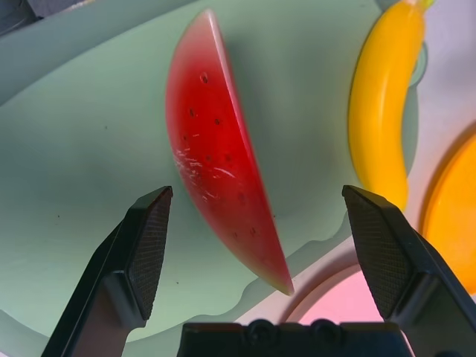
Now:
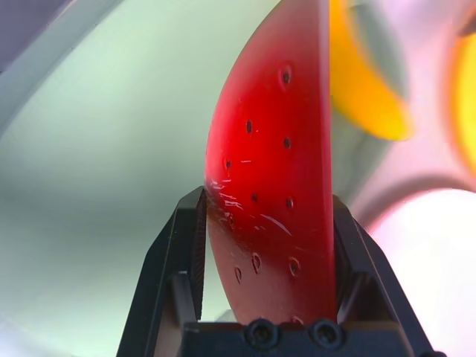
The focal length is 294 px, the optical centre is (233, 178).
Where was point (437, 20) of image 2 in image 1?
[460, 125]
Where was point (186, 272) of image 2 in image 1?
on the gripper
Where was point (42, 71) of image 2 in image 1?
[116, 22]
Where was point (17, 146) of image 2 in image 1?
[56, 91]
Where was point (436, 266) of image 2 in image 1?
hidden
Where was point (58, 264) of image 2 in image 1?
[53, 229]
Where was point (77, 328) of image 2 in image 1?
[48, 298]
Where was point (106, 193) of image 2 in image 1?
[131, 173]
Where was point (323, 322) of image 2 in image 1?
on the gripper
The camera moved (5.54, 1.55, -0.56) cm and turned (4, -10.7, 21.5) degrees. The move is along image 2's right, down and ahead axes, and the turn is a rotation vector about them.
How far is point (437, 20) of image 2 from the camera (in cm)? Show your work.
Match in image 1: (460, 125)
Lens distortion: small
Without the rotation = (460, 125) rotated by (-4, 10.7, -21.5) degrees = (515, 36)
Disparity in x = 515 - 437 = 78 px
Pixels from centre = 515 - 233 = 282 px
Depth = (focal length · move right - pixels from centre · move ahead) / disparity = (294 · 5.54 - 282 · (-0.56)) / 78 = (1628.76 - (-157.92)) / 78 = 1786.68 / 78 = 22.9 cm
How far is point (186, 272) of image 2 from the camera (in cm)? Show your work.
Match in image 1: it moves with the camera, so can't triangulate
Depth ≈ 7.9 cm
